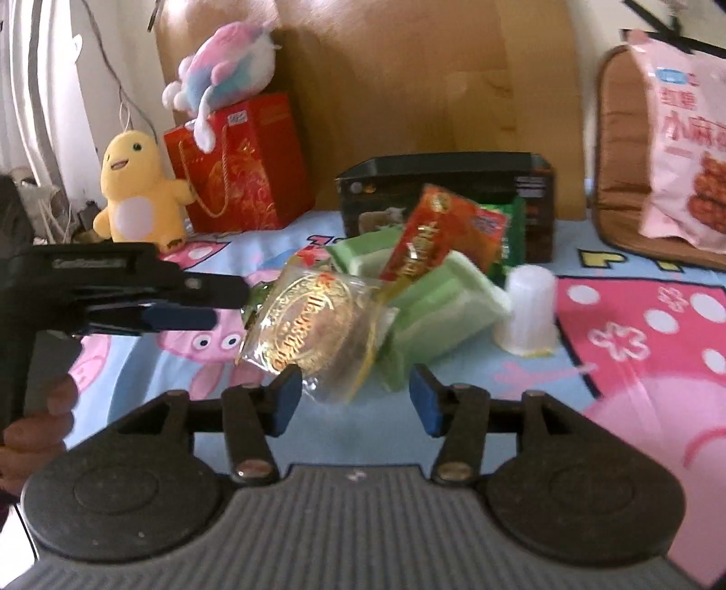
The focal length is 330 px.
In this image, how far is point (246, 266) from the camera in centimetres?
37.1

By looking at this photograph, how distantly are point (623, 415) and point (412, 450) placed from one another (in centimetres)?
11.6

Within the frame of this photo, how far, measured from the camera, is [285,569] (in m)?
0.034

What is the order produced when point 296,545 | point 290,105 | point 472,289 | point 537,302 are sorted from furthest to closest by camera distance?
point 290,105 > point 472,289 > point 537,302 > point 296,545

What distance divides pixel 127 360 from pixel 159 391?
0.057 meters

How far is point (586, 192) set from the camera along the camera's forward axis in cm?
35.3

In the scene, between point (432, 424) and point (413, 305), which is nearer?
point (432, 424)

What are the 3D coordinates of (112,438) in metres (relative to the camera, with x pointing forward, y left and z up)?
(0.054, 0.052, -0.032)

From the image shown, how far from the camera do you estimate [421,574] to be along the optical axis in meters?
0.033

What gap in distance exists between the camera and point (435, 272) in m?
0.213

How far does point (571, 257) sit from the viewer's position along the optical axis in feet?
0.864

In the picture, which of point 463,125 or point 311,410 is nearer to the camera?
point 311,410

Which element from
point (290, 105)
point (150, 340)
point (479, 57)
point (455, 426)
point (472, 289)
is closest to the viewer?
point (455, 426)

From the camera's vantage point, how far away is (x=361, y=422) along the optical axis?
172 millimetres

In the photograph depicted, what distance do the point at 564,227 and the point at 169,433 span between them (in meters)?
0.398

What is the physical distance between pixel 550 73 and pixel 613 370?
34.0cm

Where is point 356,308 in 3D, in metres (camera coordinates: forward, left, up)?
(0.169, -0.001, -0.009)

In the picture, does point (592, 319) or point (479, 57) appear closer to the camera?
point (592, 319)

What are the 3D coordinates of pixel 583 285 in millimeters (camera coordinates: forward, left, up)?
(223, -182, 5)

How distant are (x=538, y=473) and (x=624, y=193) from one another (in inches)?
17.20

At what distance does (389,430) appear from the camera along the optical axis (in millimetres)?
164

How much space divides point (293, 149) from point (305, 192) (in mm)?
72

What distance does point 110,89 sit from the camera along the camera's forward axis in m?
0.532
